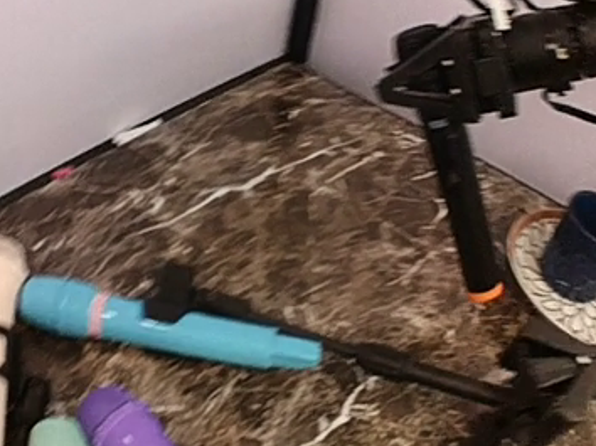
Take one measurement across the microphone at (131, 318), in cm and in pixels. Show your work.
Real size ~ 23.5 cm
Opposite edges: (21, 299), (321, 353)
Size in the image = sqrt((321 - 21)**2 + (353 - 299)**2) = 305 px
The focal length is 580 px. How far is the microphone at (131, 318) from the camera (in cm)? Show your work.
Depth = focal length * real size / size in the image = 580 * 23.5 / 305 = 44.7 cm
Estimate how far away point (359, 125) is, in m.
0.745
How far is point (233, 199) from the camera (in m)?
0.602
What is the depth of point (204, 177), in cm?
62.4
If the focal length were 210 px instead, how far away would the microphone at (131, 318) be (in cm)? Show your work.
Depth = focal length * real size / size in the image = 210 * 23.5 / 305 = 16.2 cm
